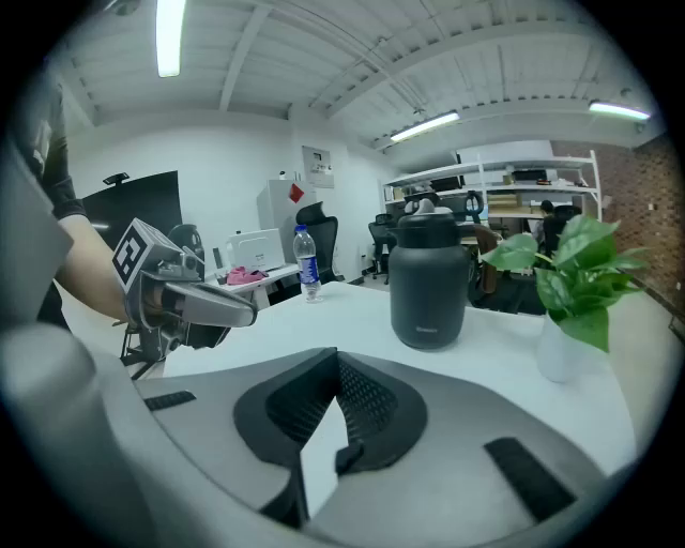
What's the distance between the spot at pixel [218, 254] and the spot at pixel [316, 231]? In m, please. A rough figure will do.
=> 1.1
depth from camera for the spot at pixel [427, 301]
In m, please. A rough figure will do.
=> 0.2
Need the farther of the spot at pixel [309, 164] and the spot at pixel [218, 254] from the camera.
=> spot at pixel [309, 164]
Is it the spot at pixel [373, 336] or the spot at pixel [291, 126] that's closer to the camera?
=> spot at pixel [373, 336]
